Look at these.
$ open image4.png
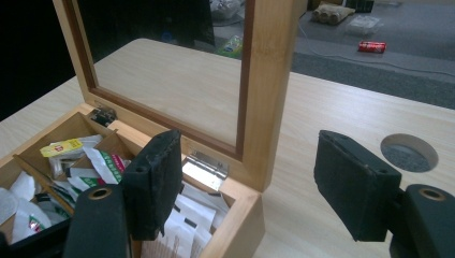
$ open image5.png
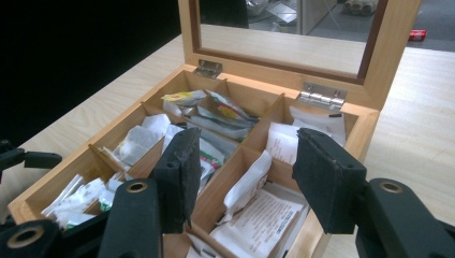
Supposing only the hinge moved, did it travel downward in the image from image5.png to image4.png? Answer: yes
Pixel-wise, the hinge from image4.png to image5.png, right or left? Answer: right
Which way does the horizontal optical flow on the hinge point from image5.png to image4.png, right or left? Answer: left
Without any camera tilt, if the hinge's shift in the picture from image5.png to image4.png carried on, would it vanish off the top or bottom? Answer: bottom
